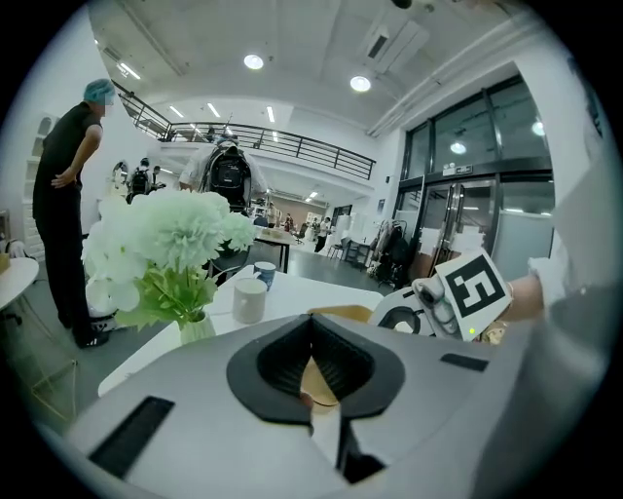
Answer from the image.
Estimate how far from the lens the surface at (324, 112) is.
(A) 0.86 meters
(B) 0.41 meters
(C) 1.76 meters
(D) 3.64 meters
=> D
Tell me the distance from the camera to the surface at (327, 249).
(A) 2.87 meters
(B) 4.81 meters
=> B
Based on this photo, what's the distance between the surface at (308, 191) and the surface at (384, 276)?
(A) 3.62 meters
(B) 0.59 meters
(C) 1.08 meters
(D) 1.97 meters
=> A
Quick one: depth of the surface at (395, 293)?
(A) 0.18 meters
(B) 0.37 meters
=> A
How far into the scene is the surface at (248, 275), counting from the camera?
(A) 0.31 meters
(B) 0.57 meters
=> B
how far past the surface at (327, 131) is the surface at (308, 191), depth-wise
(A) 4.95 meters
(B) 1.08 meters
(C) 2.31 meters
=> B
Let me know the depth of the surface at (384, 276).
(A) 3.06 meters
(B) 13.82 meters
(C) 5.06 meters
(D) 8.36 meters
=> A
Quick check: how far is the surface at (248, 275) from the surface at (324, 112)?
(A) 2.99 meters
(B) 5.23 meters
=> B
